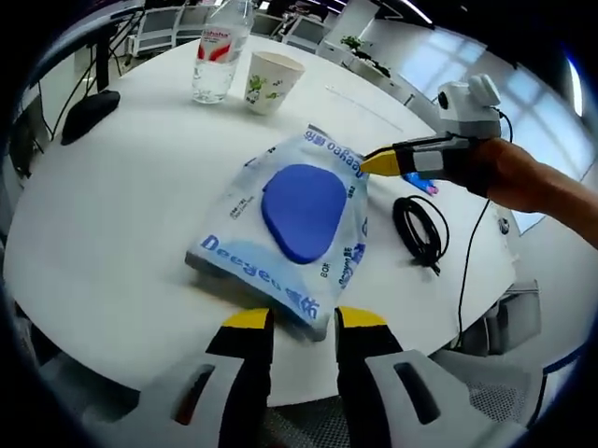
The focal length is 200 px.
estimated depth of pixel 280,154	18.5 cm
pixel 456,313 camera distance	21.6 cm
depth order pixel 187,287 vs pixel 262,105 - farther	pixel 262,105
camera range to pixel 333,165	21.9 cm
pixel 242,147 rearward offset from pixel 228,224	6.0 cm
